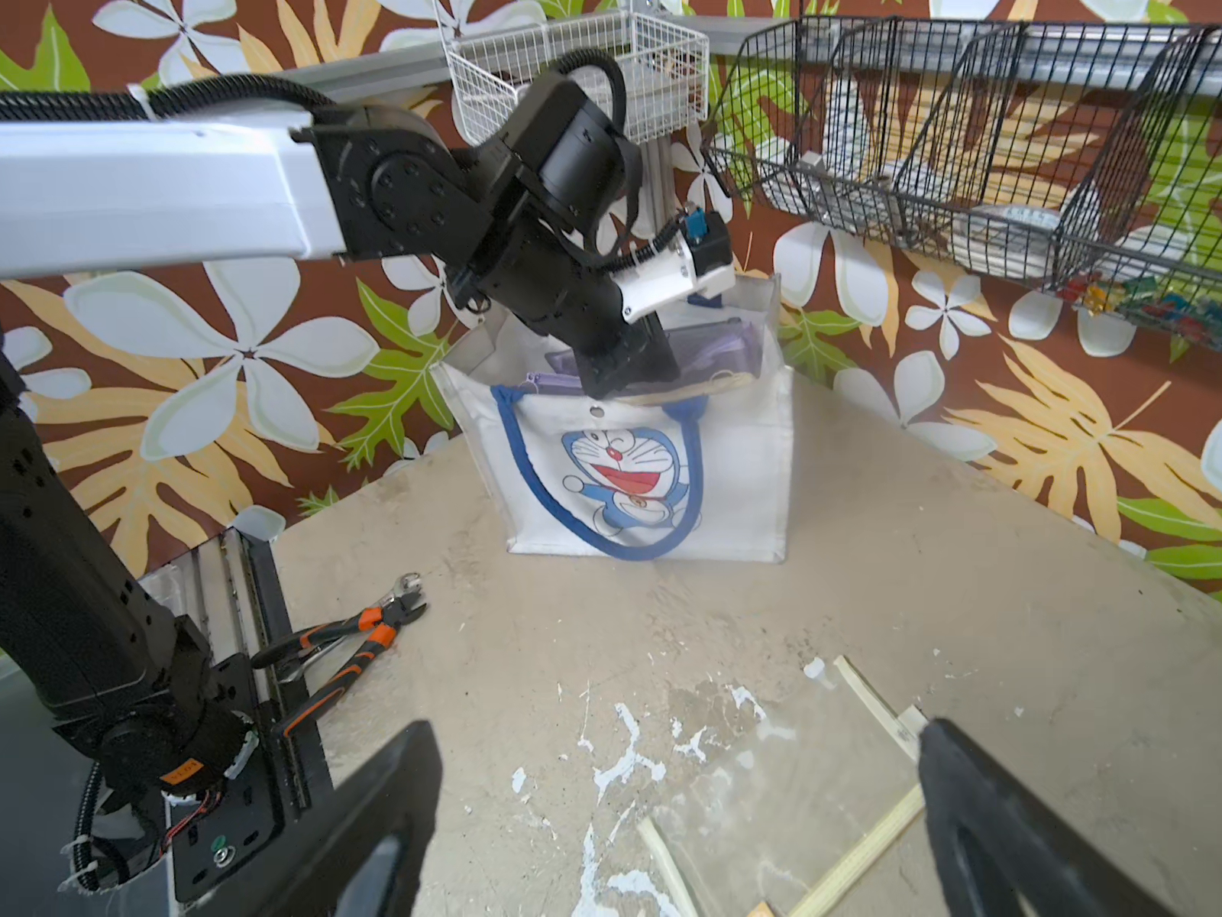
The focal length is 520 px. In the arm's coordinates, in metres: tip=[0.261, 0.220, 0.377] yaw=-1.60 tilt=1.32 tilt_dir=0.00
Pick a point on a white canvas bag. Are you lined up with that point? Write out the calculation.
White canvas bag: at (739, 492)
Going straight down, the gripper lands: below the picture
Gap right in the picture ≈ 0.037 m
Gap up in the picture ≈ 0.319 m
Picture right, in the arm's axes = (cos(yaw), sin(yaw)) = (cos(-1.60), sin(-1.60)) = (-0.029, -1.000)
Picture up, in the arm's axes = (-sin(yaw), cos(yaw)) = (1.000, -0.029)
Move = gap right × picture right + gap up × picture up = 0.037 × (-0.029, -1.000) + 0.319 × (1.000, -0.029) = (0.318, -0.046) m
Goal = tip + move = (0.261, 0.220) + (0.318, -0.046) = (0.579, 0.174) m
Distance to move = √(0.318² + (-0.046)²) = 0.321 m
Lined up (within 0.02 m)? 0.321 ≥ 0.02, so no
